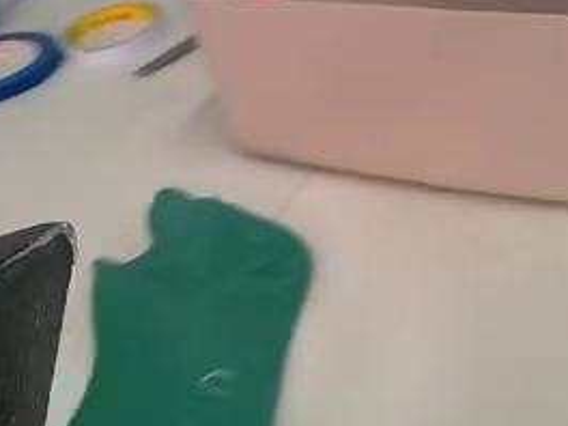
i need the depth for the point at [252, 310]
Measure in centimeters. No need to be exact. Approximately 37 centimeters.
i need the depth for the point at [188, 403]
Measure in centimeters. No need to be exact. Approximately 33 centimeters.
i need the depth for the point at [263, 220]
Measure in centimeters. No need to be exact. Approximately 41 centimeters.
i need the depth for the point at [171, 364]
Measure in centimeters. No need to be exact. Approximately 34 centimeters.
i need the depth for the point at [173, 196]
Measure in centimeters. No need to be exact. Approximately 45 centimeters.
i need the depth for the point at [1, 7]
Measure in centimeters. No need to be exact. Approximately 80 centimeters.
